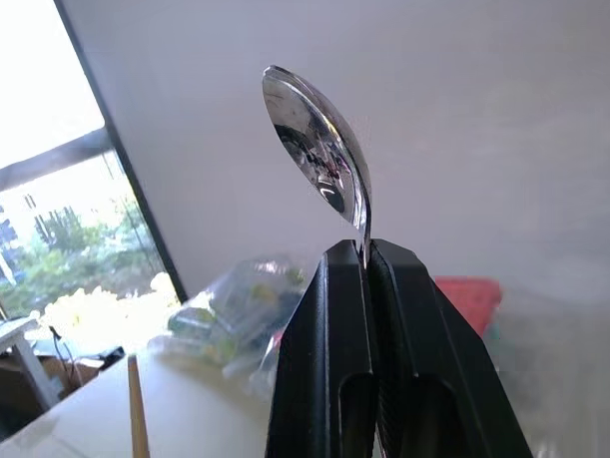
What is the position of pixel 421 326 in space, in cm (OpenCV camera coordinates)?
(1.9, 1.6, 6.4)

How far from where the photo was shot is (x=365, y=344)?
0.063 meters

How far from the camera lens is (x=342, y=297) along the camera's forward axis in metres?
0.071

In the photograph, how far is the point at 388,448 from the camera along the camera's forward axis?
68mm

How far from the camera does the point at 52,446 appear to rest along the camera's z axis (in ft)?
1.894

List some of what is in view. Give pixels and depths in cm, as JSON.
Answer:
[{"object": "metal spoon", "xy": [321, 153], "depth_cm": 10.3}]

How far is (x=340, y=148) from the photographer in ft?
0.315

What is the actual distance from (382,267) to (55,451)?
68.9 cm

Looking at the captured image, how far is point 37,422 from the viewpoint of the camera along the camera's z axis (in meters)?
0.656

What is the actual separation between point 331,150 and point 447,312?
0.161ft

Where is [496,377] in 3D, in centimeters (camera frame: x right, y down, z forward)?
(3.0, 2.3, 6.1)

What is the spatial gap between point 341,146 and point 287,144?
0.025 meters

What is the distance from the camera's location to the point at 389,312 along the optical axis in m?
0.069

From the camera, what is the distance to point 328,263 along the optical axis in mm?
80
